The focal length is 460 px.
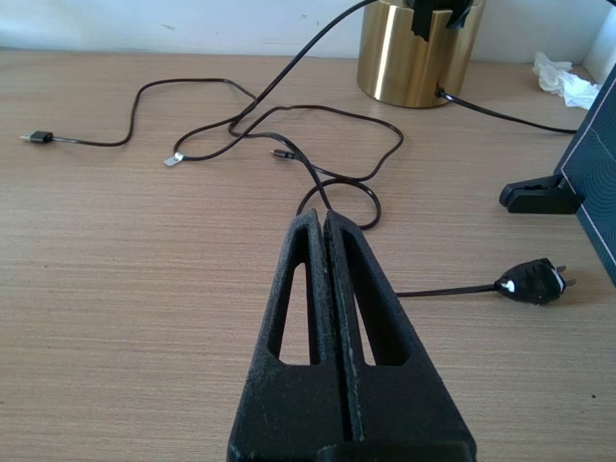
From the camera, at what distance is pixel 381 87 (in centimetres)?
52.3

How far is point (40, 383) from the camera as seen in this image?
275mm

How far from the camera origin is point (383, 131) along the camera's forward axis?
497mm

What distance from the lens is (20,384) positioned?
274mm

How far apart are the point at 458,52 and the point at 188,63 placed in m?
0.32

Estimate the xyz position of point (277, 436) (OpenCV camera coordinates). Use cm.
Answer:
(-0.4, 3.1, 6.7)

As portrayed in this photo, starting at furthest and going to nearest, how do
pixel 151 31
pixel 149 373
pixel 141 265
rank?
pixel 151 31 → pixel 141 265 → pixel 149 373

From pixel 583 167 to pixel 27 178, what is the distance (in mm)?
510

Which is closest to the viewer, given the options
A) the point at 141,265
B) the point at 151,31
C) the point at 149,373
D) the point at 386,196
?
the point at 149,373

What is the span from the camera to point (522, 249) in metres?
0.39

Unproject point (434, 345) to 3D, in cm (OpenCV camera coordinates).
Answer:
(8.8, 8.0, 32.1)

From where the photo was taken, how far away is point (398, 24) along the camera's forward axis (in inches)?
18.46

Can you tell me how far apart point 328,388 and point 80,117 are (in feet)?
1.64

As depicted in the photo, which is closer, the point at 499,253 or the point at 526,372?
the point at 526,372

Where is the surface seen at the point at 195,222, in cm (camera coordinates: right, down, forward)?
(-9.6, -0.8, 38.4)

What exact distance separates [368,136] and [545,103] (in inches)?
9.11

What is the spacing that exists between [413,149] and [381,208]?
0.10 meters

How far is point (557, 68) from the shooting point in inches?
22.38

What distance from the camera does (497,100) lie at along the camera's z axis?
552 millimetres

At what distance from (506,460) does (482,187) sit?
9.99 inches

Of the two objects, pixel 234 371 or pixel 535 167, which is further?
pixel 535 167

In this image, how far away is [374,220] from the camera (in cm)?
39.6

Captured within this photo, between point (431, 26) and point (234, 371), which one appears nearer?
point (234, 371)
